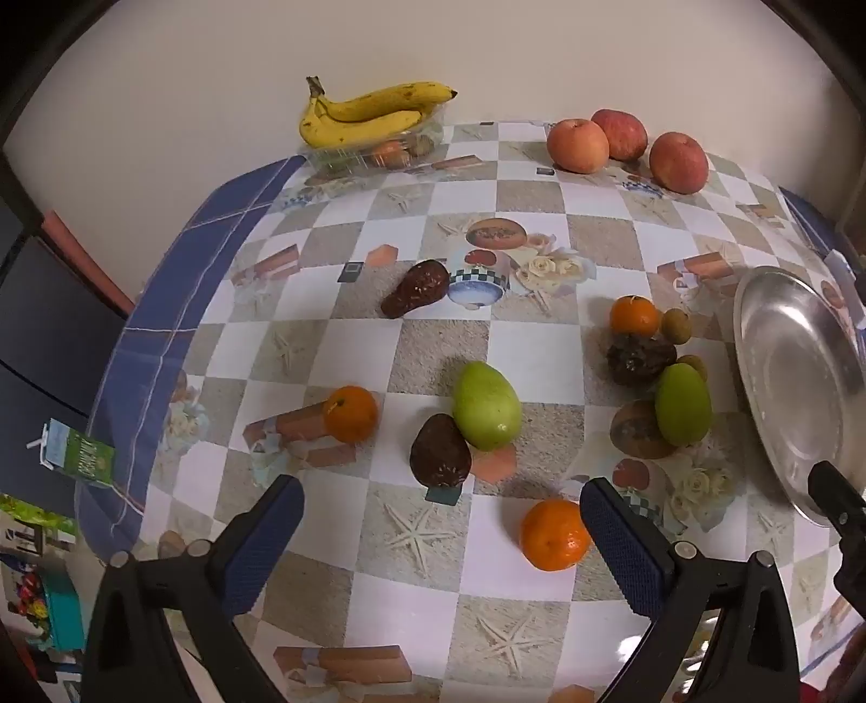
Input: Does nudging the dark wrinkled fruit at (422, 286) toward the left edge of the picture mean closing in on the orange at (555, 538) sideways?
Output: No.
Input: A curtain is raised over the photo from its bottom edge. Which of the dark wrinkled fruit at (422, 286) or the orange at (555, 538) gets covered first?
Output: The orange.
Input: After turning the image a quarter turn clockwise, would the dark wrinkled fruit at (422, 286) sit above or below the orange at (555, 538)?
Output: Above.
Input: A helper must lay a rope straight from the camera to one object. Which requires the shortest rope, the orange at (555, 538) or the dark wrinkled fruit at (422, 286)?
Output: The orange.
